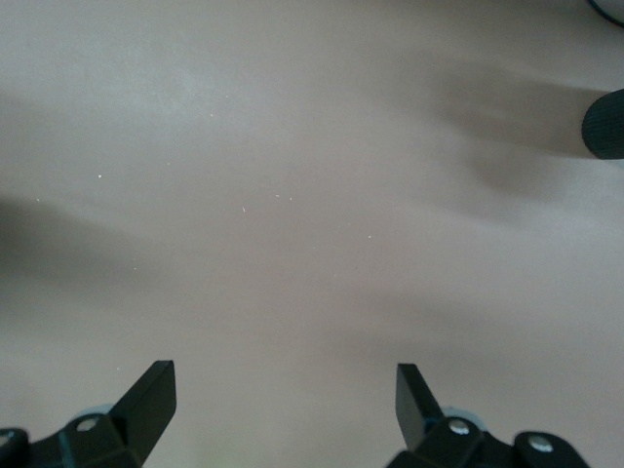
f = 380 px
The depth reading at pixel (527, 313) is 59 cm.
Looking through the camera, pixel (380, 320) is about 59 cm away.
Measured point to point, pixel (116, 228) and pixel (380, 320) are 43 cm apart.
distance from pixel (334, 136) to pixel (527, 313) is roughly 41 cm
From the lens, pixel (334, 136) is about 55 cm away.
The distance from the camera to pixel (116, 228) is 57 cm.
